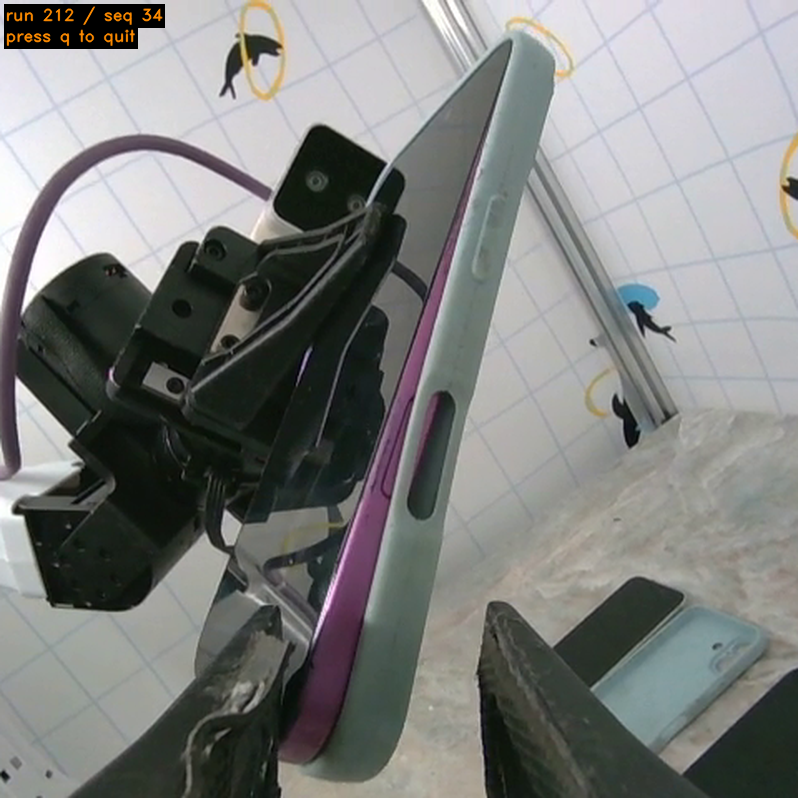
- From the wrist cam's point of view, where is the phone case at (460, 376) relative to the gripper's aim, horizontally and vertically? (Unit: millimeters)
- 12 millimeters to the right; 29 millimeters up
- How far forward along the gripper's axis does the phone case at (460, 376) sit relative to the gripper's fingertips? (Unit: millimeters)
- 28 millimeters
